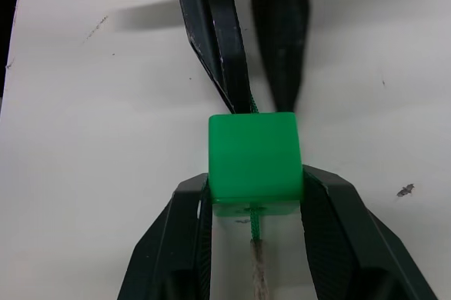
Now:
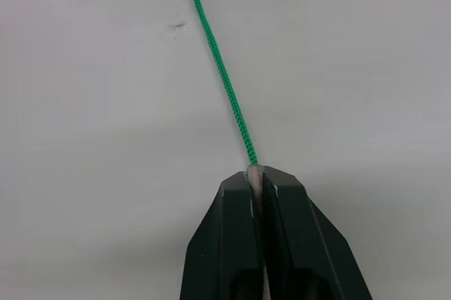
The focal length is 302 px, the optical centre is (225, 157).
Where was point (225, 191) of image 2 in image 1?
on the gripper
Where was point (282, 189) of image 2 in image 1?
on the gripper
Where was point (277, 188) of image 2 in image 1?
on the gripper
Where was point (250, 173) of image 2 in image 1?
moved
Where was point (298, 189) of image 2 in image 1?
on the gripper
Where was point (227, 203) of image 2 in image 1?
on the gripper
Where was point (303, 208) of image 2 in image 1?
on the gripper
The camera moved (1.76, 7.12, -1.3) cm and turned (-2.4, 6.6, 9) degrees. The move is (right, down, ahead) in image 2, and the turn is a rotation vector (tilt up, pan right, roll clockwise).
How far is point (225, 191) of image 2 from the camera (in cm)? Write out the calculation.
In image 1: it moves with the camera, so can't triangulate
Estimated depth ≈ 7.4 cm
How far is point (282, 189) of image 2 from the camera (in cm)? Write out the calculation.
In image 1: it moves with the camera, so can't triangulate
Estimated depth ≈ 7.4 cm
